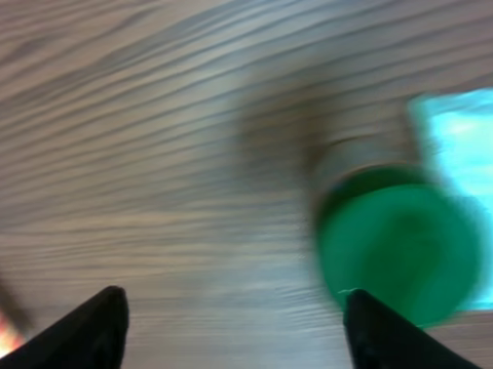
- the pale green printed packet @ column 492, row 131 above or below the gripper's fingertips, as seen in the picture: above
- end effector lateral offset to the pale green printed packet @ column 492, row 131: right by 0.134 m
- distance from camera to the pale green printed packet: 0.176 m
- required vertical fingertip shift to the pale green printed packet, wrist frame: up by 0.023 m
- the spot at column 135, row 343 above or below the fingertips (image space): below
